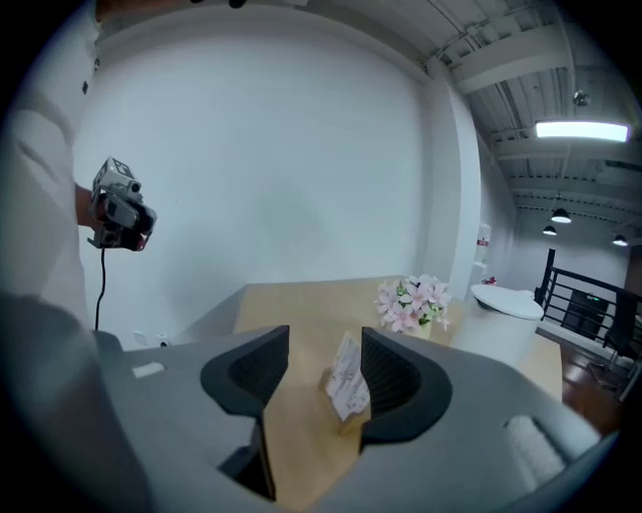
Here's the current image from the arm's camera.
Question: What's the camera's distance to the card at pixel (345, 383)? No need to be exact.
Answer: approx. 0.18 meters

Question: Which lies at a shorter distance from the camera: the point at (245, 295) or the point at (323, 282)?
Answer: the point at (245, 295)

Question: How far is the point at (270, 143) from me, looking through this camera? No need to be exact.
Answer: approx. 0.61 meters

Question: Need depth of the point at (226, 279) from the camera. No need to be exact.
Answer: approx. 0.67 meters

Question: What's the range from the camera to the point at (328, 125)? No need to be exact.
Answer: approx. 0.68 meters

